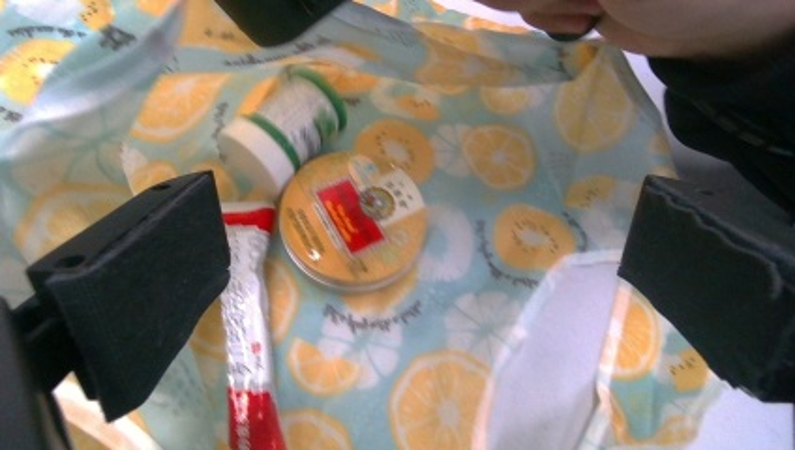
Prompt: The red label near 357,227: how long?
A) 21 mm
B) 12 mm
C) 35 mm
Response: C)

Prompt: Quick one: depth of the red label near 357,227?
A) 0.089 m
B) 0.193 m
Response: B)

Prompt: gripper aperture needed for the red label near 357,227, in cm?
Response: 1.5 cm.

